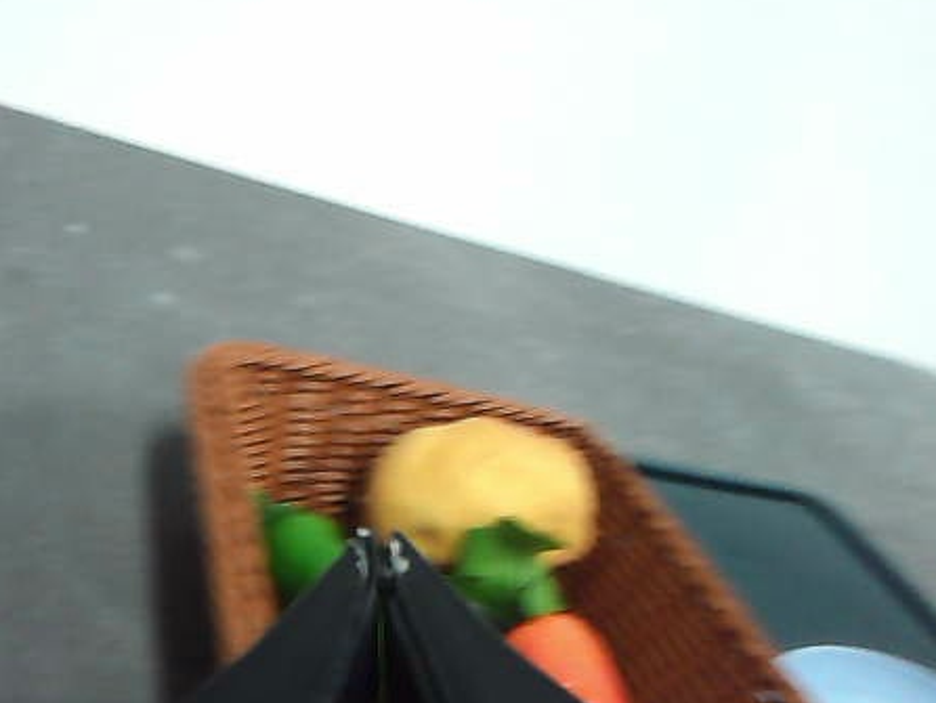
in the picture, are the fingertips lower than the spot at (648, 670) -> No.
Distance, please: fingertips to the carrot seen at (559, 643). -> The carrot seen at (559, 643) is 18.8 centimetres away.
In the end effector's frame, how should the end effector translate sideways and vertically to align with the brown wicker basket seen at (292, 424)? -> Shift 3.6 centimetres to the left and 8.2 centimetres down.
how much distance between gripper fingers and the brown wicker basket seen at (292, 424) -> Around 25.3 centimetres, I'd say.
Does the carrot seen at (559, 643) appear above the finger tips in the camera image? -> No.
